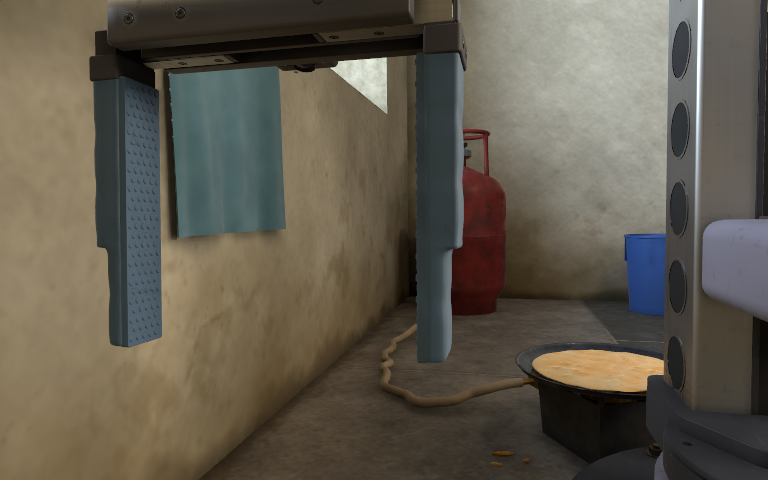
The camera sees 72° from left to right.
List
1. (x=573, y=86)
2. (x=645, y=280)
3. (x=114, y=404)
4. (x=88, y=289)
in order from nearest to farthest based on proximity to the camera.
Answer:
(x=88, y=289), (x=114, y=404), (x=645, y=280), (x=573, y=86)

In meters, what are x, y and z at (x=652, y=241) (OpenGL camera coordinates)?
(0.901, -0.005, -1.782)

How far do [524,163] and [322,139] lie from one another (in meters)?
1.177

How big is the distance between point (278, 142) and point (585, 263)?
155.9 cm

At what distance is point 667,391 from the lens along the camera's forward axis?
1.954 feet

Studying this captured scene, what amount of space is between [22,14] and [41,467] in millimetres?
402

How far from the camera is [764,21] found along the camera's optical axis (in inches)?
19.87

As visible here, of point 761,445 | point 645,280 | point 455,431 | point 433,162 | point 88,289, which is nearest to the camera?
point 433,162

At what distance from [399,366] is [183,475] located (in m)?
0.629

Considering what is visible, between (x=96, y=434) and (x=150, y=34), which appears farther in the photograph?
(x=96, y=434)

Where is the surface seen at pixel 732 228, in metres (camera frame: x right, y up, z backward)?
(0.303, 0.010, -0.462)

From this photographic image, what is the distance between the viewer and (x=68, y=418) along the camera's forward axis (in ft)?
1.672

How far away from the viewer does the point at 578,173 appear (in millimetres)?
2107

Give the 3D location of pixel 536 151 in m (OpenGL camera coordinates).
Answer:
(0.614, 0.356, -2.137)

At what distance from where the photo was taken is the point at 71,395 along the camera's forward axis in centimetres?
51.3

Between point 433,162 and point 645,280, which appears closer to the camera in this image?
point 433,162

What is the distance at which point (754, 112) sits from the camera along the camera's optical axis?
51.2cm

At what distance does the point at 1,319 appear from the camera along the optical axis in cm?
44.2

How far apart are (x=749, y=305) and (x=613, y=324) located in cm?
134.0

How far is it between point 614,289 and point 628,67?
86.2 centimetres

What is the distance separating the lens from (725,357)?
529 millimetres

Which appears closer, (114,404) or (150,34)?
(150,34)

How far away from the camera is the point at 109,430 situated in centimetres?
56.2
